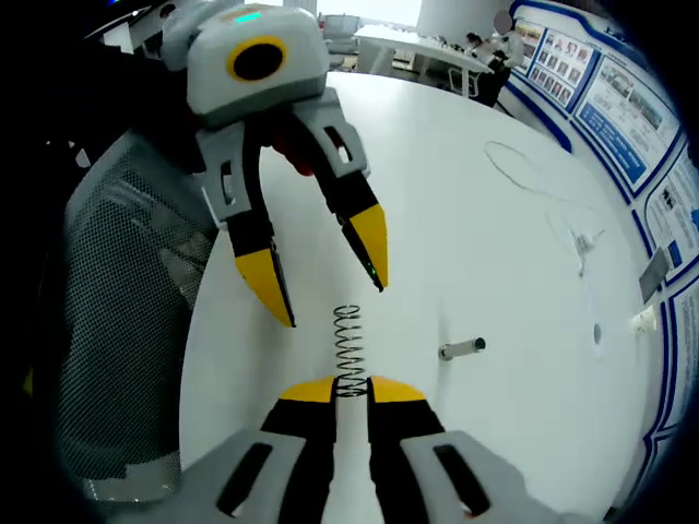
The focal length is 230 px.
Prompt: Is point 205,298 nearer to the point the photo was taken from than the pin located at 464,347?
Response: no

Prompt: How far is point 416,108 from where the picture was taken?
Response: 39.7 centimeters

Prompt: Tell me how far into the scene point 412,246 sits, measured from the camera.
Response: 24.3 centimeters

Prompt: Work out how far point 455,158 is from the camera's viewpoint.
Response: 32.5 centimeters

